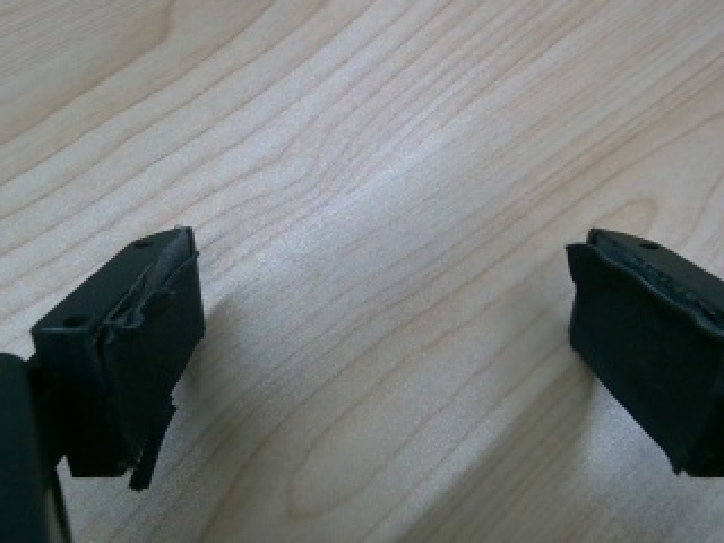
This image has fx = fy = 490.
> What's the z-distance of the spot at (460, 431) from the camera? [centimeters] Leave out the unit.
9.4
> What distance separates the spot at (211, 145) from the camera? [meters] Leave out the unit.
0.121
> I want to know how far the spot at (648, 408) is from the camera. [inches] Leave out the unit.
2.8
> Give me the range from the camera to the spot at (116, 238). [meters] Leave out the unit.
0.109
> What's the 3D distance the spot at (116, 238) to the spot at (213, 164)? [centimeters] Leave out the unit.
2.8
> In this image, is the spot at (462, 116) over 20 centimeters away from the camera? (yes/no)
No
